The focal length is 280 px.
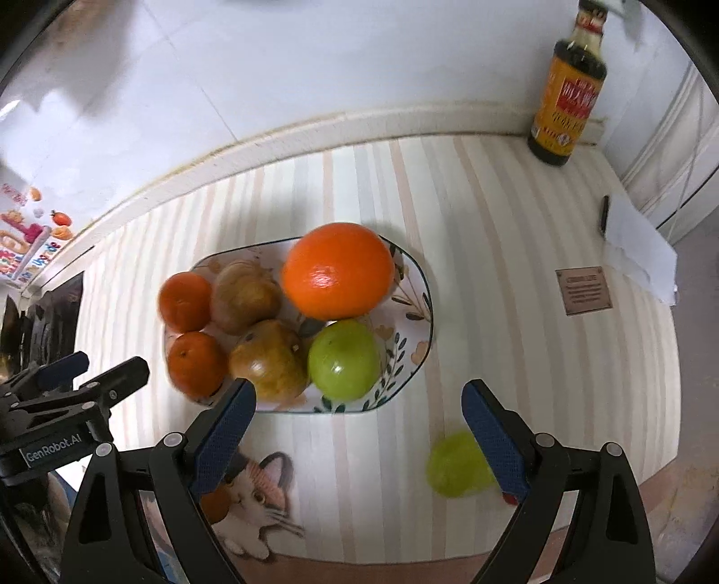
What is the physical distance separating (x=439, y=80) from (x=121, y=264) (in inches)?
21.20

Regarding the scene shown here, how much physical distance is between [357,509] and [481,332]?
0.195 metres

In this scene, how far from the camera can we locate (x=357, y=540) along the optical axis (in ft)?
0.625

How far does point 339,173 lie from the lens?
0.991 ft

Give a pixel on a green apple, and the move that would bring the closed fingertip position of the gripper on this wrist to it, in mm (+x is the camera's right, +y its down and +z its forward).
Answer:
[345, 360], offset (-10, 0, 53)

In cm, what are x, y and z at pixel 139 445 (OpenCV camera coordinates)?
(-29.3, 18.7, 24.8)

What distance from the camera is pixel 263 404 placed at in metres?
0.213

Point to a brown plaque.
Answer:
[583,291]

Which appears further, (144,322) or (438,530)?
(144,322)

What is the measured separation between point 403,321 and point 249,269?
5.31 inches

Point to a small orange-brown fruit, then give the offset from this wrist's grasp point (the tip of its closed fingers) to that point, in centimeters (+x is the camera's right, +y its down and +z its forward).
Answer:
[216, 503], offset (-13.8, 15.4, 6.1)

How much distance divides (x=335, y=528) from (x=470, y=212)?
34.1cm

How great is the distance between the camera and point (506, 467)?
6.6 centimetres

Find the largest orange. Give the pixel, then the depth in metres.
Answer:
(339, 270), 0.183 metres

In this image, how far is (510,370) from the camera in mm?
215

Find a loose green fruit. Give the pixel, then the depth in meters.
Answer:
(456, 465), 0.164 meters

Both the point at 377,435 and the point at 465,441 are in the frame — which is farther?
the point at 377,435

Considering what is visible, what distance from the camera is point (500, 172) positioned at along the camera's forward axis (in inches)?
10.66

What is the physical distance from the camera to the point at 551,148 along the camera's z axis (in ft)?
0.782

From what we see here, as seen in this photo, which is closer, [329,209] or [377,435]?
[377,435]

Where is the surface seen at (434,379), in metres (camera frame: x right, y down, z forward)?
(0.064, 0.063, 0.225)

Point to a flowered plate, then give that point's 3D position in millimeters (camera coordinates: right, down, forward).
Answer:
[423,294], at (52, -9, 218)

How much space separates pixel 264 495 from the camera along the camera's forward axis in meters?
0.215
